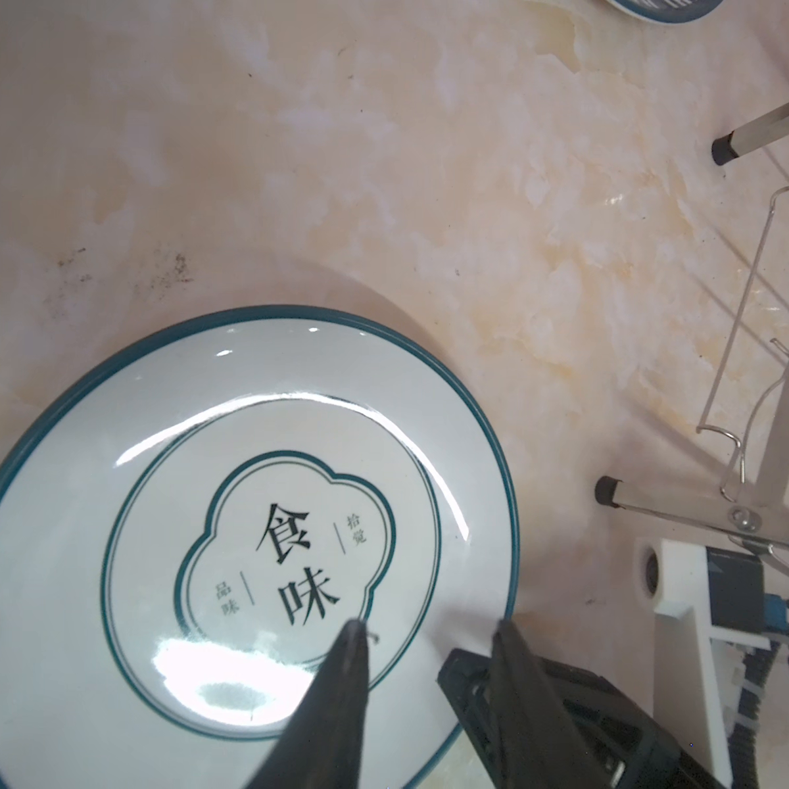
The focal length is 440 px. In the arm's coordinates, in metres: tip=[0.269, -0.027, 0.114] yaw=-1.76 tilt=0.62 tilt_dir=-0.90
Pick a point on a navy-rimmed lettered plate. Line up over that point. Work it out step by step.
Navy-rimmed lettered plate: at (261, 483)
Going straight down, the gripper lands at: (319, 523)
Error right in the image ≈ -0.023 m
Error up in the image ≈ 0.017 m
Image right, in the arm's axes = (cos(yaw), sin(yaw)) = (cos(-1.76), sin(-1.76)) = (-0.188, -0.982)
Image up, in the arm's axes = (-sin(yaw), cos(yaw)) = (0.982, -0.188)
Move = error right * image right + error up * image up = -0.023 * (-0.188, -0.982) + 0.017 * (0.982, -0.188) = (0.021, 0.019) m
Goal = tip + move = (0.269, -0.027) + (0.021, 0.019) = (0.290, -0.008) m
Distance to move = sqrt(0.021^2 + 0.019^2) = 0.028 m
Lined up to begin with (within 0.02 m)? 0.028 >= 0.02, so no
